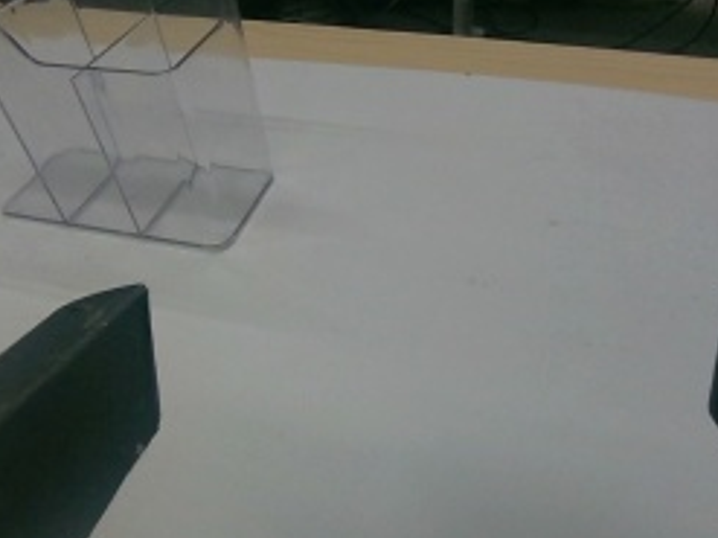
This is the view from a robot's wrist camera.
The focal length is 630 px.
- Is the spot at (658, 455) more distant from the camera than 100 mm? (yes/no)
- Yes.
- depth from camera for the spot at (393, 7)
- 183.8 cm.
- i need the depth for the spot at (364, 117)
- 34.9 cm.
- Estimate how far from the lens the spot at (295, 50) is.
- 46.2 cm.
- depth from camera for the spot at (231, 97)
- 26.8 cm.
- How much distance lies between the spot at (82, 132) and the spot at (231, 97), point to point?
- 6.1 cm.
